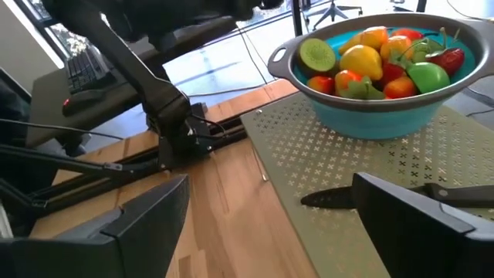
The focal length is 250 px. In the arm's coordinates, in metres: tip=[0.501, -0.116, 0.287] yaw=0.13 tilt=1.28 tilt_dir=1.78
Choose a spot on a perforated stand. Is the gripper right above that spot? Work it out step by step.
Perforated stand: pixel (324, 167)
Going straight down, the gripper lands: below the picture
Error right in the picture: about 0.036 m
Error up in the picture: about 0.123 m
Picture right, in the arm's axes = (cos(yaw), sin(yaw)) = (cos(0.13), sin(0.13)) = (0.992, 0.130)
Picture up, in the arm's axes = (-sin(yaw), cos(yaw)) = (-0.130, 0.992)
Move = error right * picture right + error up * picture up = 0.036 * (0.992, 0.130) + 0.123 * (-0.130, 0.992) = (0.020, 0.127) m
Goal = tip + move = (0.501, -0.116) + (0.020, 0.127) = (0.521, 0.011) m
Distance to move = sqrt(0.020^2 + 0.127^2) = 0.129 m
Lined up (within 0.02 m)? 0.129 >= 0.02, so no
